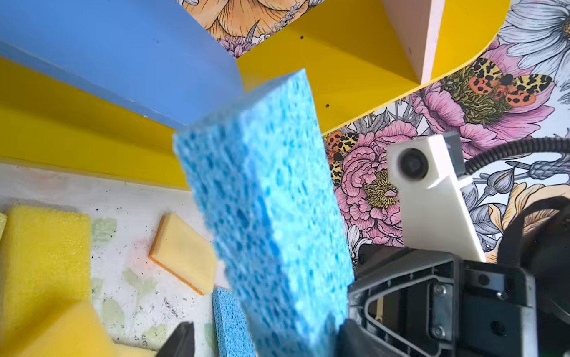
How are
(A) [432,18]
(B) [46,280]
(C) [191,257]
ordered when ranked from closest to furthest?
(B) [46,280], (A) [432,18], (C) [191,257]

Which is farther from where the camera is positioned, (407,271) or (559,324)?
(559,324)

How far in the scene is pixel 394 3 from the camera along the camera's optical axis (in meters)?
0.375

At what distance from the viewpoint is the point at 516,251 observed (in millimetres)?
219

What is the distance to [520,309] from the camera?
15.6 cm

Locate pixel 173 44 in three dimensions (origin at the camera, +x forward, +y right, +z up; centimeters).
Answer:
(33.2, -13.6, 15.1)

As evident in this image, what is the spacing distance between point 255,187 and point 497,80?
864 millimetres

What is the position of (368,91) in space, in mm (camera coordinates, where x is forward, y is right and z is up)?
(428, 122, 121)

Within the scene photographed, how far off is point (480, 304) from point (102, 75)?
0.974 feet

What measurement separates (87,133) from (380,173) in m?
0.679

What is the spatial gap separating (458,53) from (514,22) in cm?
51.1

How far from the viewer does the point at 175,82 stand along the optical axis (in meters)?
0.308

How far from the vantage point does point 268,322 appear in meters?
0.081

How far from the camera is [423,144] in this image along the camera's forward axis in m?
0.190

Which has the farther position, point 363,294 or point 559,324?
point 559,324

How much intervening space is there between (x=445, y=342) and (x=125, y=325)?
31.3 cm

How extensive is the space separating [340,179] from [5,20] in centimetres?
74.7

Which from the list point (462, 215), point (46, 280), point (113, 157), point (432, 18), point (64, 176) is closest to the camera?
point (462, 215)

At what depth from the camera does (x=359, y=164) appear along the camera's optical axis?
812 millimetres

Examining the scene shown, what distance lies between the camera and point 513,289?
164mm

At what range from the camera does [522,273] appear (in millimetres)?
163

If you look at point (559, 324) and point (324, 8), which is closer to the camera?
point (559, 324)

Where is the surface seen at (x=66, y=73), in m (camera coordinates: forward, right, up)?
(0.187, -0.153, 0.068)
